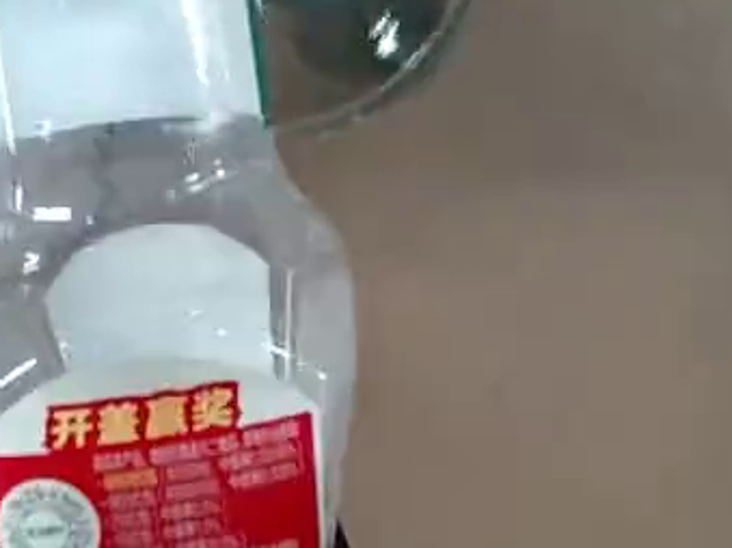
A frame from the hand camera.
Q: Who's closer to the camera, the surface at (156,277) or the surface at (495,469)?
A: The surface at (156,277)
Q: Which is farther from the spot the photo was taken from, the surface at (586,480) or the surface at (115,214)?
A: The surface at (586,480)
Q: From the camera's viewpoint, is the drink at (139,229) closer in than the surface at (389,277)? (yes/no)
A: Yes
